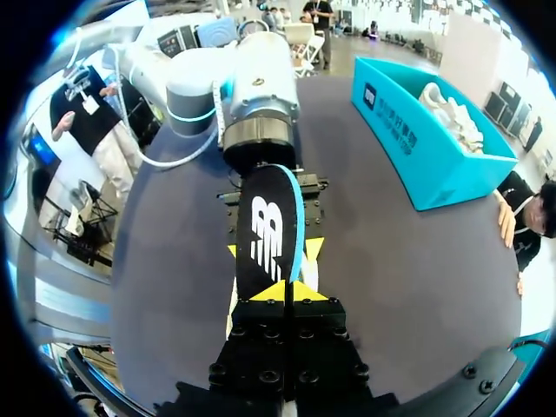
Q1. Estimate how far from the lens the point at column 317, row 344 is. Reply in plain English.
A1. It's 6.0cm away.

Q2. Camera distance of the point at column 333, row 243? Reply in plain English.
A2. About 25.0cm.

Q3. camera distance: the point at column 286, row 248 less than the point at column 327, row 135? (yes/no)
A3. yes

